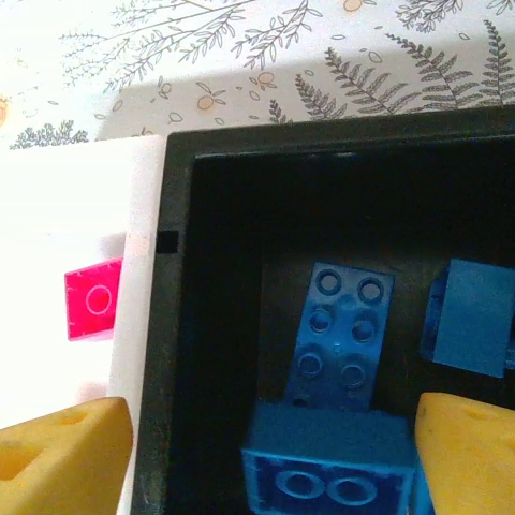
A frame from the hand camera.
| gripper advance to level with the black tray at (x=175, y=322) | 0.027 m |
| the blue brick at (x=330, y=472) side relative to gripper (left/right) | Right |
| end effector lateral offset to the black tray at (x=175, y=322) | Left by 0.027 m |
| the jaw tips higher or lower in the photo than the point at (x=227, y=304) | Lower |
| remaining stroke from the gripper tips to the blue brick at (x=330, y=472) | 0.012 m |
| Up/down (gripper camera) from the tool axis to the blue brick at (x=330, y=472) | Down |
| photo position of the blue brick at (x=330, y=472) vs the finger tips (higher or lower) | Lower |
